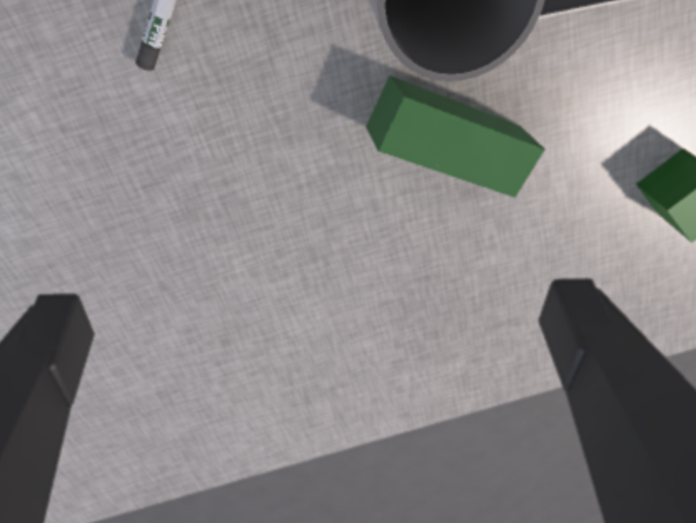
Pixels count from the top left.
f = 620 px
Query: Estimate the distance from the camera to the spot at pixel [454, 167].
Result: 0.358 meters
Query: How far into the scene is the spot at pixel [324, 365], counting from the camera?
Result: 0.480 meters
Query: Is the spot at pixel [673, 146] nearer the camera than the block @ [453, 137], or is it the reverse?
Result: the block @ [453, 137]
